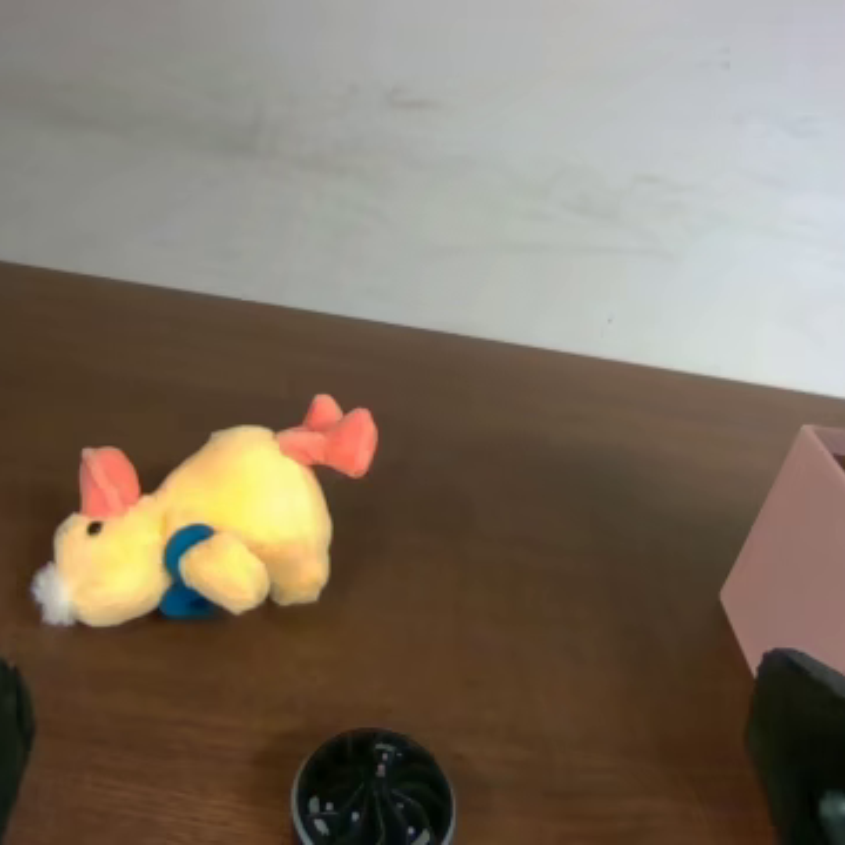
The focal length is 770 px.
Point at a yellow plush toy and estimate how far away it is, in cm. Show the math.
Pixel: (186, 550)
Endpoints: (192, 456), (228, 612)
Size in pixels = √((228 − 192)² + (612 − 456)²) = 160 px
True size ≈ 6.7 cm
Distance from the camera = focal length × true size / size in pixels = 770 × 6.7 / 160 = 32.2 cm
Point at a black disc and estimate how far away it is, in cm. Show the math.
Pixel: (374, 796)
Endpoints: (294, 786), (449, 786)
Size in pixels = 449 − 294 = 155 px
True size ≈ 5.0 cm
Distance from the camera = focal length × true size / size in pixels = 770 × 5.0 / 155 = 24.8 cm
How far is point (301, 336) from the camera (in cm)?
57.5
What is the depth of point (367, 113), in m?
0.540
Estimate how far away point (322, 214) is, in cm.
57.7
